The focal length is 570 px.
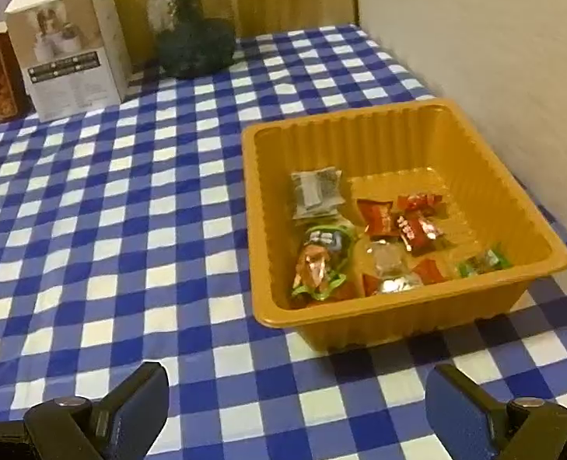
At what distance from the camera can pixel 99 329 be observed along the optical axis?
46.0 centimetres

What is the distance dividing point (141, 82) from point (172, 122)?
0.169 metres

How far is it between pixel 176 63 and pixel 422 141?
1.402 feet

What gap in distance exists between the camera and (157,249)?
53.5cm

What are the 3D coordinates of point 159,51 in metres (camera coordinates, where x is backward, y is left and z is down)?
(-0.834, 0.187, -0.267)

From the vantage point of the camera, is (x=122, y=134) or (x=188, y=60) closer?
(x=122, y=134)

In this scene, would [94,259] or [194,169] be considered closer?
[94,259]

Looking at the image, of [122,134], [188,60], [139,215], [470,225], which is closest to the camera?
[470,225]

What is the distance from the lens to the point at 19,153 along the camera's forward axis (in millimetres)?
743

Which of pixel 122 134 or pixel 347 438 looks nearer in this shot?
pixel 347 438

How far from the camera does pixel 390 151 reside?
57.6 centimetres

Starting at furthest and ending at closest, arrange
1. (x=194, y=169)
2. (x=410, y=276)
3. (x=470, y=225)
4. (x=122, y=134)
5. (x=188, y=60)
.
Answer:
(x=188, y=60) > (x=122, y=134) > (x=194, y=169) > (x=470, y=225) > (x=410, y=276)

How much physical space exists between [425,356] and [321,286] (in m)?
0.089

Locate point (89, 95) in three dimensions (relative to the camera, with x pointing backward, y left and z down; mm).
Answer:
(-799, 282, -194)

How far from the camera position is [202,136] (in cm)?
70.4

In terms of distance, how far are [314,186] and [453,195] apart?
0.132 meters

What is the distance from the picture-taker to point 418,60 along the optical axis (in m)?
0.754

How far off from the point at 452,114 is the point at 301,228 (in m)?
0.184

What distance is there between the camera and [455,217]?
51.3 centimetres

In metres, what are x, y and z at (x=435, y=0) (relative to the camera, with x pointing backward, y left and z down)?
(-0.647, -0.182, -0.277)

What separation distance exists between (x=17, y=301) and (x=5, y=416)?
0.138m

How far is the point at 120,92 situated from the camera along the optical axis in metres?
0.813

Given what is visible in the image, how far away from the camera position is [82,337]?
45.4 cm
